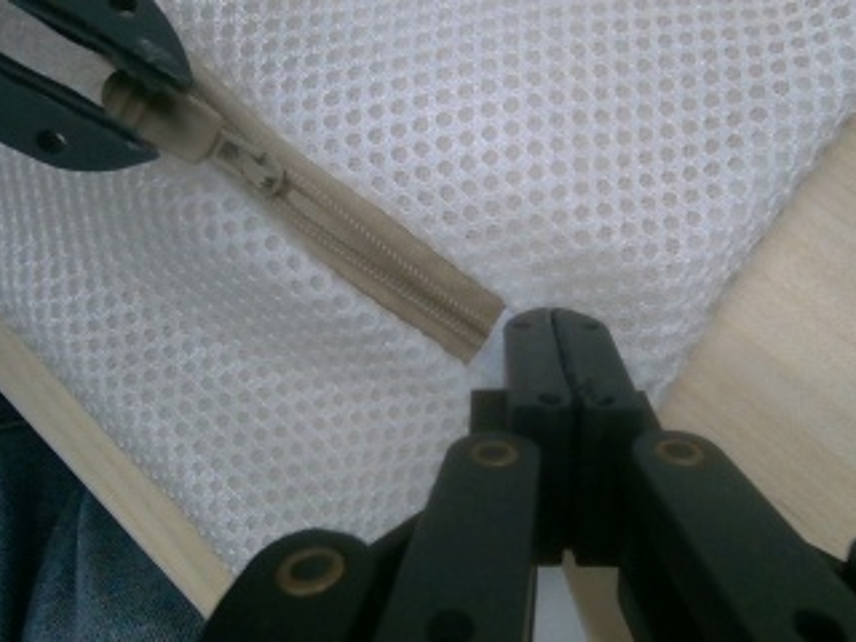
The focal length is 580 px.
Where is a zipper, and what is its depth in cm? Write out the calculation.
Pixel: (199, 127)
Edge pixels: (156, 91), (491, 326)
Apparent size = √((491 − 156)² + (326 − 91)²) = 409 px
True size ≈ 6.4 cm
Depth = focal length × true size ÷ apparent size = 580 × 6.4 ÷ 409 = 9.1 cm
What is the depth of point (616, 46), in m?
0.110
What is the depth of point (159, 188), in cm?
11.4
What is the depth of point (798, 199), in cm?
10.5
